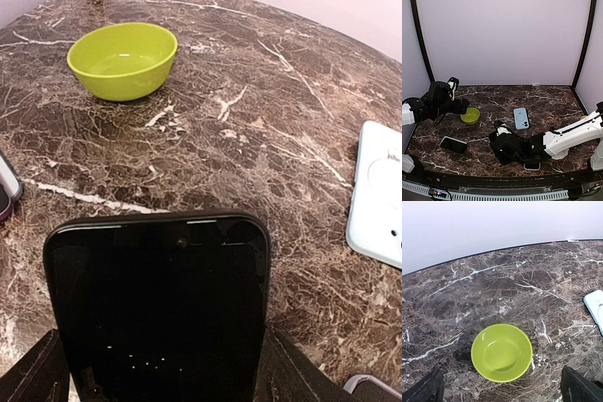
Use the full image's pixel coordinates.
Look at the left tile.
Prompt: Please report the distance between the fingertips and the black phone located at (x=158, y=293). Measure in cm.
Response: 2.4 cm.

